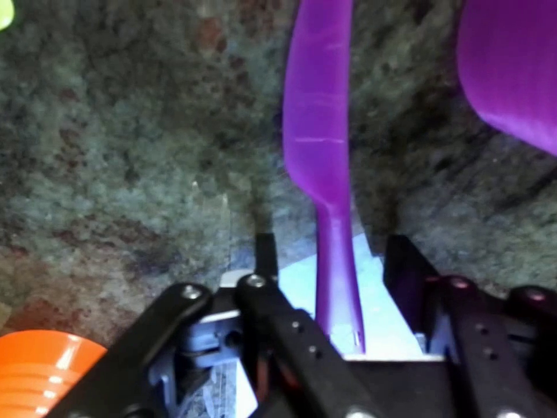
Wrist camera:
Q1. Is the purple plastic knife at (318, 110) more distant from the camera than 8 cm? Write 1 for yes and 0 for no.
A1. 1

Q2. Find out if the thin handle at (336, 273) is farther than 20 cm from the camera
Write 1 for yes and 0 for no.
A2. 0

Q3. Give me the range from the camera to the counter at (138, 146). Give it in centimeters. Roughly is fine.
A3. About 15 cm.

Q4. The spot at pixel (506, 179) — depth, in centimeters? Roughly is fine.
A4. About 16 cm.

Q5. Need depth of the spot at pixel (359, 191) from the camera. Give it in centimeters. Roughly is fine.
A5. About 16 cm.

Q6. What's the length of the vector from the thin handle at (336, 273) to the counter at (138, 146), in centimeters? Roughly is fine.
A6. About 8 cm.

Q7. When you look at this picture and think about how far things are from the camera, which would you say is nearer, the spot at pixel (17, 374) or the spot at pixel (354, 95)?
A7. The spot at pixel (354, 95).

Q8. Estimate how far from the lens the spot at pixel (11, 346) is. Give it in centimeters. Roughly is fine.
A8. About 18 cm.

